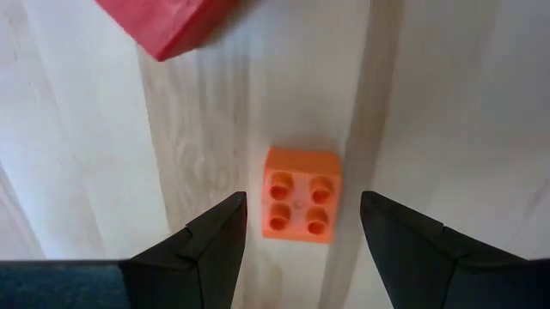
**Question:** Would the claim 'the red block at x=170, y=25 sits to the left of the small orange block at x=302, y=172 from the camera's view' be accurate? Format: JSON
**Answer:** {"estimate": "yes"}

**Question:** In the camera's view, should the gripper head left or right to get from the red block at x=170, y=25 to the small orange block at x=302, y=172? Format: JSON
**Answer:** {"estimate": "right"}

